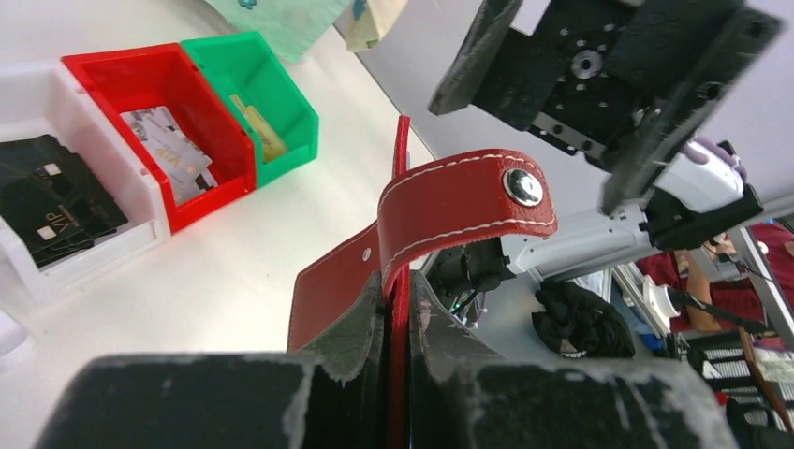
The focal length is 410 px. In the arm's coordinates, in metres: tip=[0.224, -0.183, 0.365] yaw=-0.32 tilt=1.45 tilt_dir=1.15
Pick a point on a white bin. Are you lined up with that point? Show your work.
White bin: at (48, 107)
Where the gripper would land, going straight down: (162, 389)
Offset right in the image ≈ -0.171 m
Offset up in the image ≈ 0.233 m
Image right, in the arm's axes = (cos(yaw), sin(yaw)) = (cos(-0.32), sin(-0.32)) = (0.949, -0.315)
Image up, in the arm's axes = (-sin(yaw), cos(yaw)) = (0.315, 0.949)
Move = offset right × image right + offset up × image up = -0.171 × (0.949, -0.315) + 0.233 × (0.315, 0.949) = (-0.089, 0.275) m
Goal = tip + move = (0.224, -0.183) + (-0.089, 0.275) = (0.135, 0.092) m
Distance to move = √((-0.089)² + 0.275²) = 0.289 m
Lined up (within 0.02 m)? 0.289 ≥ 0.02, so no
